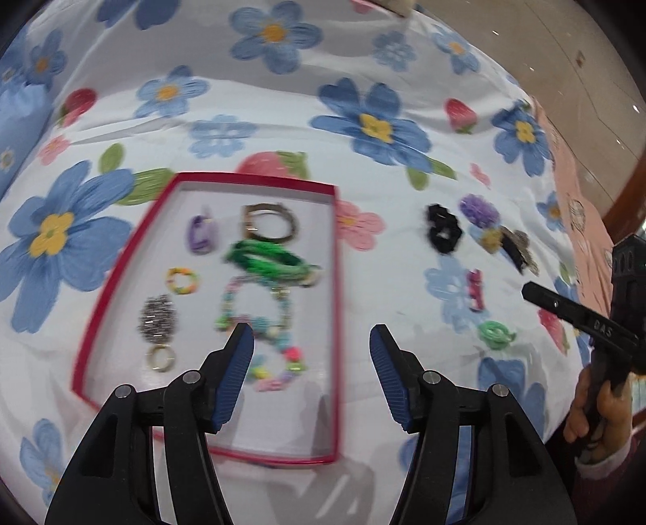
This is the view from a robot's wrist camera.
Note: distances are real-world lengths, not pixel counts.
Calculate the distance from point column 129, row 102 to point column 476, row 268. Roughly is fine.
Approximately 67 centimetres.
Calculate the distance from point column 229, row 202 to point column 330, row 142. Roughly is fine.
Approximately 21 centimetres.
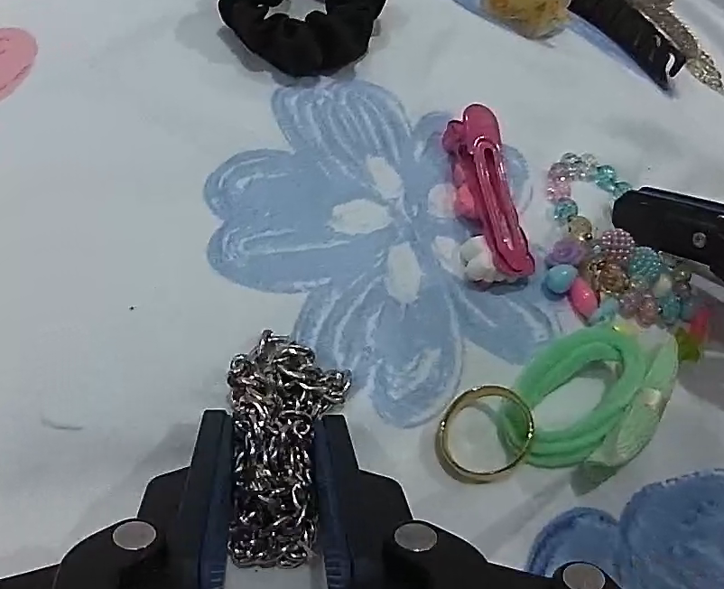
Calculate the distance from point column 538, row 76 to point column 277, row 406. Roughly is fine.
Approximately 17 centimetres.
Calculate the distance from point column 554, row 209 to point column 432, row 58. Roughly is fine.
Approximately 7 centimetres.
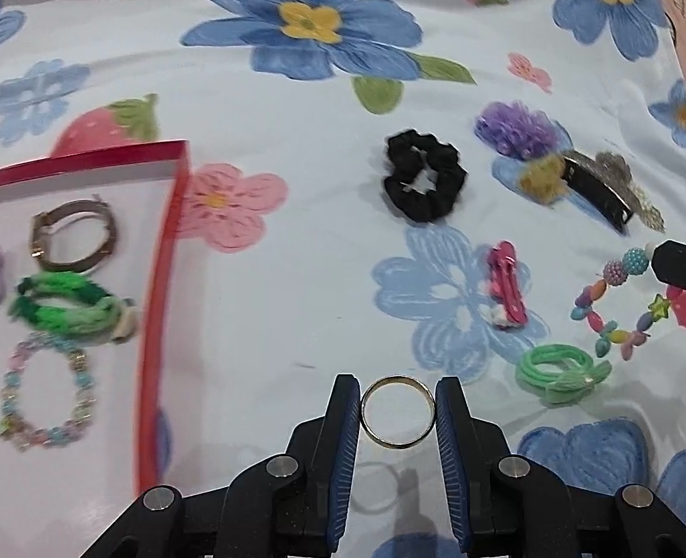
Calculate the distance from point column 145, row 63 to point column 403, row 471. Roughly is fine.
Approximately 40 centimetres.
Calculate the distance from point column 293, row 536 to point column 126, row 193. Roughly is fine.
Approximately 26 centimetres.
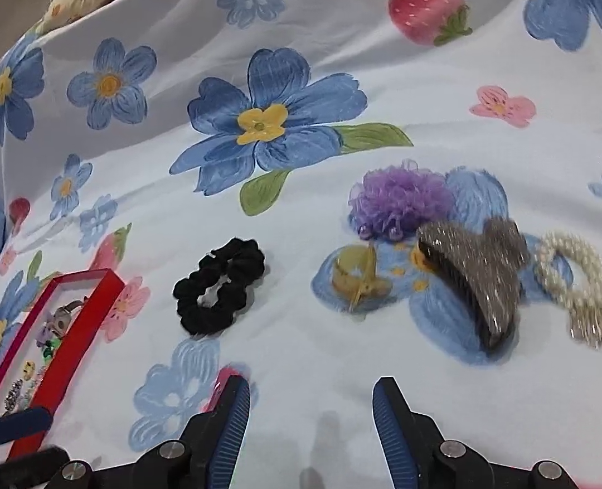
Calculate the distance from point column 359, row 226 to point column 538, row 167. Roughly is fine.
Approximately 18 centimetres.
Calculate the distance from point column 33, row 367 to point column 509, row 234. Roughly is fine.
Approximately 53 centimetres.
